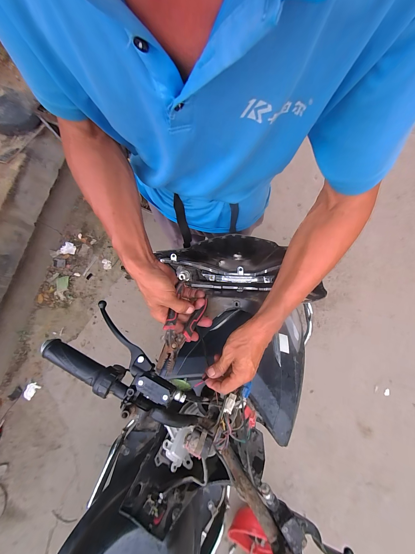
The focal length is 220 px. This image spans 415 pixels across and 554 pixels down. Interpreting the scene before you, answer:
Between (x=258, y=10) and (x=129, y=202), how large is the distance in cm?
30.1

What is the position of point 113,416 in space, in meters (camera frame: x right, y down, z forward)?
(-0.541, 0.804, 1.257)

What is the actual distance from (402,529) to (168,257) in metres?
1.792

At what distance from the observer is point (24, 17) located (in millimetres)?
193

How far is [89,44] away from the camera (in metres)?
0.189

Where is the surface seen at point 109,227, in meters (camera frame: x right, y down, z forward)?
(-0.166, -0.085, 0.370)

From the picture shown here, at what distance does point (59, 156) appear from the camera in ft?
4.561

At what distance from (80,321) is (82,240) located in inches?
22.66

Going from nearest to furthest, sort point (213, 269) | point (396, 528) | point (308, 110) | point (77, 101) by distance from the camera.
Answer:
1. point (308, 110)
2. point (77, 101)
3. point (213, 269)
4. point (396, 528)

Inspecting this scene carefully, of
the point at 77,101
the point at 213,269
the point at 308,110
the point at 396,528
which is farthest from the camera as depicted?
the point at 396,528

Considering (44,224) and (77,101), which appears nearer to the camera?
(77,101)

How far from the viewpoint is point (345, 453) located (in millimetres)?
1300

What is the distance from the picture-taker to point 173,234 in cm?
78.6

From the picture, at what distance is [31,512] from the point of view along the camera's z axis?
1147 millimetres

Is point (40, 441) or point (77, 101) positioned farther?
point (40, 441)

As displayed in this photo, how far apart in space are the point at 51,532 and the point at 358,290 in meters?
2.279

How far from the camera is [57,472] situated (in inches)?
47.40

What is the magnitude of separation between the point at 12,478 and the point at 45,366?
60.0cm

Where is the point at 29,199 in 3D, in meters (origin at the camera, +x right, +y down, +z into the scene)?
(-1.009, -0.442, 1.240)

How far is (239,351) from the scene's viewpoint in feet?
1.204

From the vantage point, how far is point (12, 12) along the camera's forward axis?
19.0 centimetres

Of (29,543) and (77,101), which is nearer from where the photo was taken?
(77,101)

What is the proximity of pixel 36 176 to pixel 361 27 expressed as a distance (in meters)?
1.591
